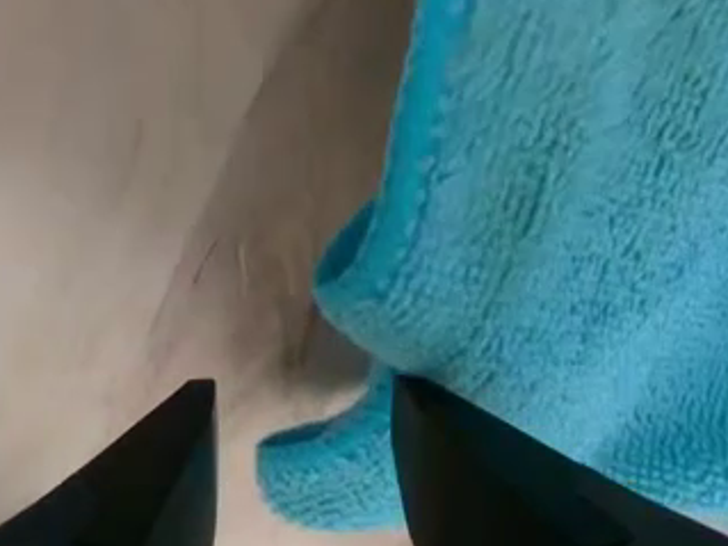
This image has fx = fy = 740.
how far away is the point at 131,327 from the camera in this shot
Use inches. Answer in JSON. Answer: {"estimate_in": 5.1}
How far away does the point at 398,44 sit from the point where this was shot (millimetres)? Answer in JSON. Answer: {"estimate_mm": 117}
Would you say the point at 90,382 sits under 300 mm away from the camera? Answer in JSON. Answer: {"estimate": true}
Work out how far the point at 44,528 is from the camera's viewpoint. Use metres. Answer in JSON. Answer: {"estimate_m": 0.058}
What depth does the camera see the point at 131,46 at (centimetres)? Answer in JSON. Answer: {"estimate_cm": 10.1}
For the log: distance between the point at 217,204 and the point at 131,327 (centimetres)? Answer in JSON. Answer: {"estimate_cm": 2.9}
